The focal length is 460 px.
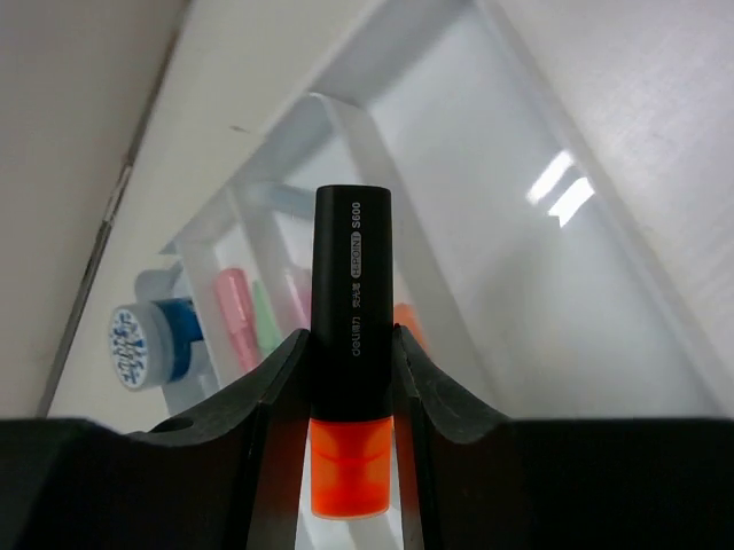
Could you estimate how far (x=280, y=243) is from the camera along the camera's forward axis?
30.7 cm

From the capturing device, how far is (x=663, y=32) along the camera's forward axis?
178mm

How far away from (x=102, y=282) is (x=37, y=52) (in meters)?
0.248

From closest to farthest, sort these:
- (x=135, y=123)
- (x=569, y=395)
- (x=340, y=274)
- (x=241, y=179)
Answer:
(x=340, y=274)
(x=569, y=395)
(x=241, y=179)
(x=135, y=123)

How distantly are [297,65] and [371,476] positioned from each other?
0.274m

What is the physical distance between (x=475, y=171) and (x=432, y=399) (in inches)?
6.50

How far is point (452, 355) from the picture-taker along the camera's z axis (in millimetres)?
238

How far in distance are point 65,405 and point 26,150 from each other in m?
0.371

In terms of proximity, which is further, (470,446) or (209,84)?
(209,84)

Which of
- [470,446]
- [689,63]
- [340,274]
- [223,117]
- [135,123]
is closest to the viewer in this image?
[470,446]

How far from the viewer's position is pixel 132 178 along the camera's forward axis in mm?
466

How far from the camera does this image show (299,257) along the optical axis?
30.3 cm

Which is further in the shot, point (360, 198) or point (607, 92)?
point (607, 92)

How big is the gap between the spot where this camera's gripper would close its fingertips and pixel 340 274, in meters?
0.026

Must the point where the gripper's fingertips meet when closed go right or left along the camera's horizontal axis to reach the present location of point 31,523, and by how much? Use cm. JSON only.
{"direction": "left", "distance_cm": 1.7}

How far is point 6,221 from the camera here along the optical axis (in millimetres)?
449

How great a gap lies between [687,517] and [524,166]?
20.2 centimetres

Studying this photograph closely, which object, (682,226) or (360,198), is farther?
(682,226)

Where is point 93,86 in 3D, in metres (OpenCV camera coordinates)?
(-0.248, -0.173, 0.404)

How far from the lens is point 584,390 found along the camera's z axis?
20.0 cm

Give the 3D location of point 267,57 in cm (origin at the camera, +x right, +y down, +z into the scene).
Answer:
(-7.4, -16.1, 32.8)

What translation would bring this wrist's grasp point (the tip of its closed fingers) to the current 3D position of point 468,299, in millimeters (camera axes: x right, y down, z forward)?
(56, -8, 82)

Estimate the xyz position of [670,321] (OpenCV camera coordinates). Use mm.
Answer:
(119, 17, 178)

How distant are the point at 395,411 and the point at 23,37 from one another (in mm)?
438

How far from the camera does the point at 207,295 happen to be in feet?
1.127

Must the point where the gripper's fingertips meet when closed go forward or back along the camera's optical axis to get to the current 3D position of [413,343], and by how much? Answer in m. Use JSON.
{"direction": "back", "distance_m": 0.025}

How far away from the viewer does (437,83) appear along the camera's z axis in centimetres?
23.6
